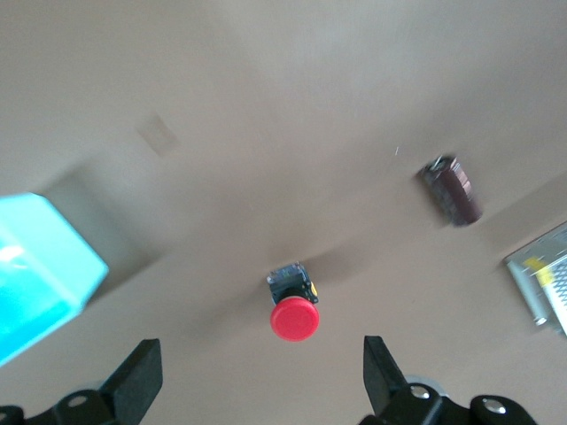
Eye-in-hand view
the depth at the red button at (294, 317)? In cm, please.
28.2 cm
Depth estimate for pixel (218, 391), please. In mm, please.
380 mm
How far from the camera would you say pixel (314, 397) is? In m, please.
0.388 m
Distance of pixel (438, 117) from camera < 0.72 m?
yes
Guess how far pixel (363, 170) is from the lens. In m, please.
0.315 m
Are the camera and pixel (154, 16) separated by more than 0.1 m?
yes
